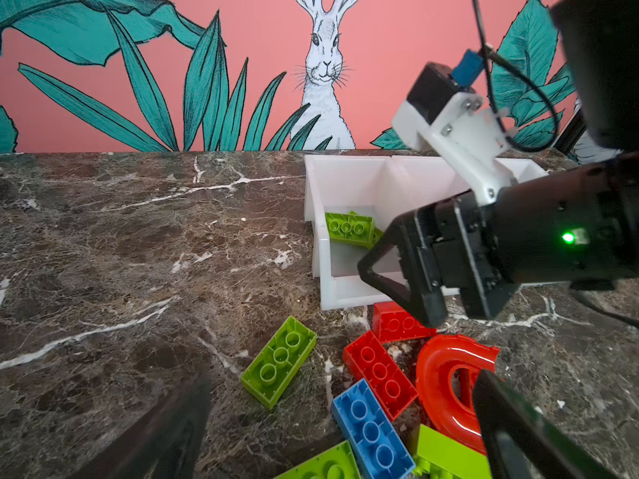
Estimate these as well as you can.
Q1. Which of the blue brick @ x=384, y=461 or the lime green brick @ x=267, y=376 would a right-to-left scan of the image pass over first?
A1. the blue brick

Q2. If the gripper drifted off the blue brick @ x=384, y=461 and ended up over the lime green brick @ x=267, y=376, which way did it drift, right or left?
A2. left

